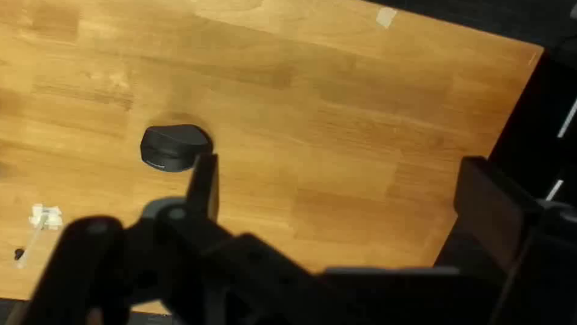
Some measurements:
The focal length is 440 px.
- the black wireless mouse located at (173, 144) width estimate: 6.6 centimetres
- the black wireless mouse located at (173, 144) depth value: 62.9 centimetres
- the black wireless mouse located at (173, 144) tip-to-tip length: 10.4 centimetres
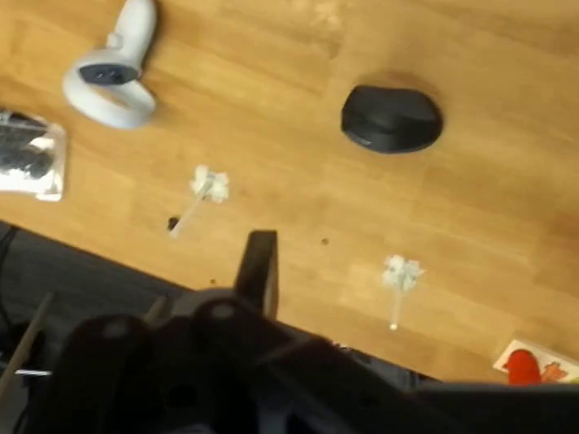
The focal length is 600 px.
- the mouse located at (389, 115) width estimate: 6.6 centimetres
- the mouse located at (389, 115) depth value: 59.9 centimetres
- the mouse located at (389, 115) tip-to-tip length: 10.3 centimetres
